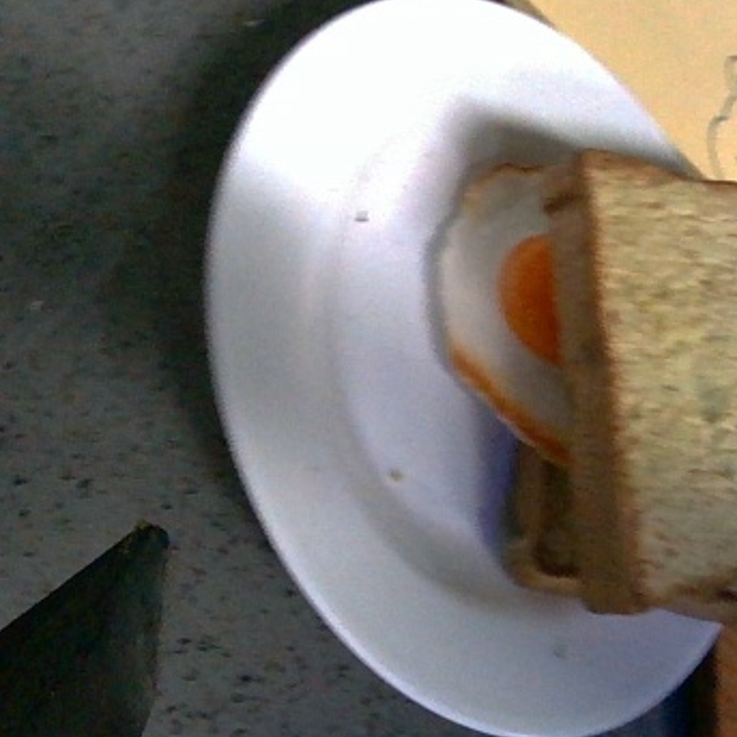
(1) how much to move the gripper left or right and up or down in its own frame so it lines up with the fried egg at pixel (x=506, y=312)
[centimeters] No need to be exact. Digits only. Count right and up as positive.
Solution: [1, -4]
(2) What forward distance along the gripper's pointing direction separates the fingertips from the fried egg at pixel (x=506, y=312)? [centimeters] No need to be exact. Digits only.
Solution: 14
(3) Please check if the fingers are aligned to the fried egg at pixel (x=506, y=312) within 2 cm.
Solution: No
